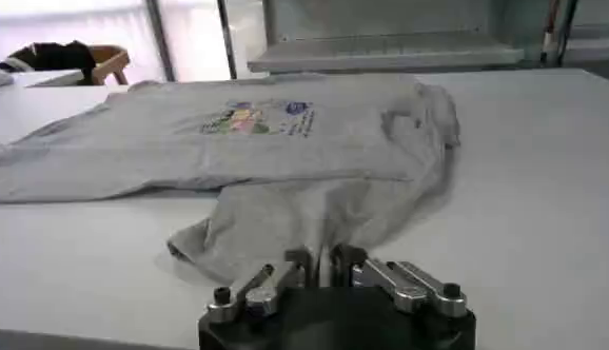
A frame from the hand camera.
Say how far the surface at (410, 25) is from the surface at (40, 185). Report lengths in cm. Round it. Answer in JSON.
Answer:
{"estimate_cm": 142}
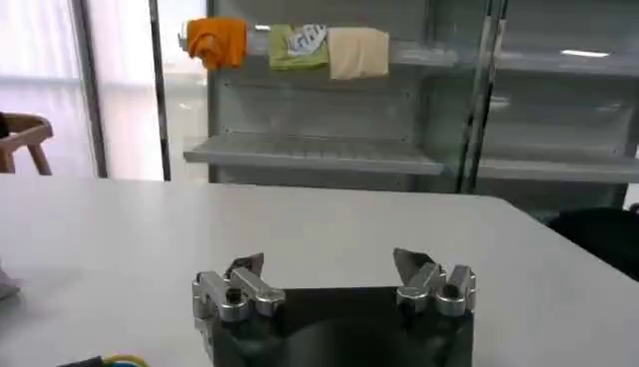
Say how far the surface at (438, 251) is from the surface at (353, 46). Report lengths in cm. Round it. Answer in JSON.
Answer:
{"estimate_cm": 83}
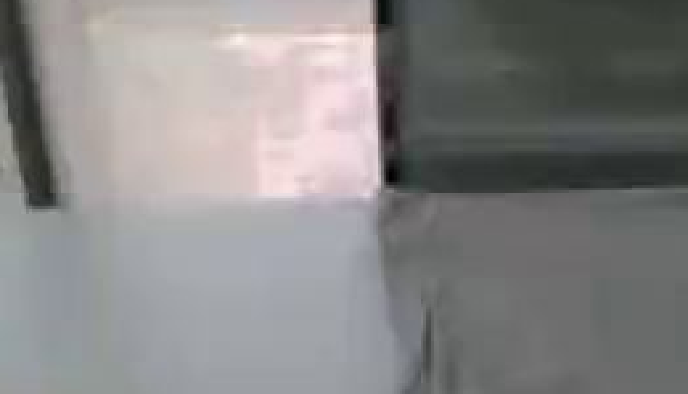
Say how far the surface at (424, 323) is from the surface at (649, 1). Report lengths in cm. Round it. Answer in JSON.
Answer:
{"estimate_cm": 124}
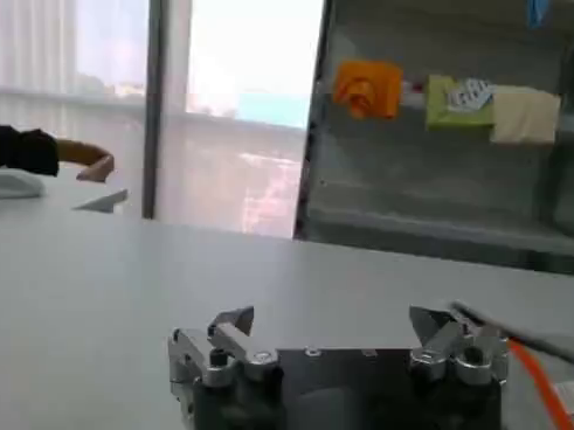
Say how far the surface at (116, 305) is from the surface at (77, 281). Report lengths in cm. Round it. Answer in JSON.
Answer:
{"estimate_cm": 7}
